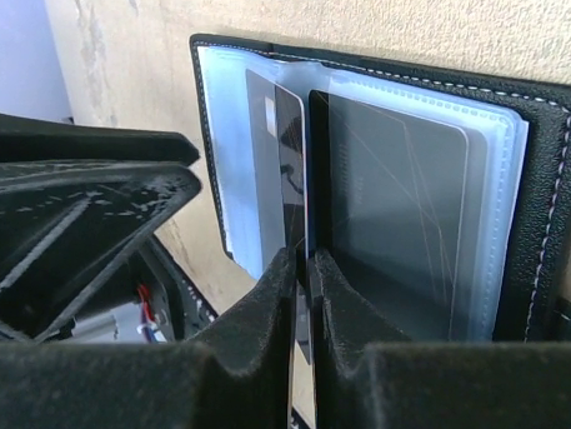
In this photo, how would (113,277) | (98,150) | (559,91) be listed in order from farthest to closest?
(113,277) > (98,150) > (559,91)

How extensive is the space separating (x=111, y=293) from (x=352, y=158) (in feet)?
1.099

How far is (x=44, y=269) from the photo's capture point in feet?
0.558

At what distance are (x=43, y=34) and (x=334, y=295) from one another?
0.606 meters

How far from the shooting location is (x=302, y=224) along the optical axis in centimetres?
15.2

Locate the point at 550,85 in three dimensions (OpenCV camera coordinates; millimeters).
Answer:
(46, -22, 83)

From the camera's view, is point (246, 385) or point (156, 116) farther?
point (156, 116)

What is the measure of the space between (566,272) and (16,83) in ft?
2.112

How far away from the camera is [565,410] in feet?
0.101

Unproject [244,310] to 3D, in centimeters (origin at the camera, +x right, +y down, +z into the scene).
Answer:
(-0.8, 1.8, 9.5)

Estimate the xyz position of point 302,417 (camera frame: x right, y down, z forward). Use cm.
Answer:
(0.9, 9.7, 23.6)

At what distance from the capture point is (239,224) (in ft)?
0.681

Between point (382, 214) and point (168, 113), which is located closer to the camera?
point (382, 214)

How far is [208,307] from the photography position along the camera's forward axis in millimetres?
320

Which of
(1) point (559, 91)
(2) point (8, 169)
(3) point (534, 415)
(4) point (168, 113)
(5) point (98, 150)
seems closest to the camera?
(3) point (534, 415)

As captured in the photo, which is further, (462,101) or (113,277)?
(113,277)

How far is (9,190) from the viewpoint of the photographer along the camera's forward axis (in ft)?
0.483

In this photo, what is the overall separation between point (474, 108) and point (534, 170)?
0.055 feet

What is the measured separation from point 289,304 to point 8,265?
109 millimetres

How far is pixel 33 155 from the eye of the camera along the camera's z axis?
0.586 feet

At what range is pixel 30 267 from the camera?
0.167 meters

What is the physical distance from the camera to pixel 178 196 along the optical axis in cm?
16.9

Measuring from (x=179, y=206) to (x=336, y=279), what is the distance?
0.078 m
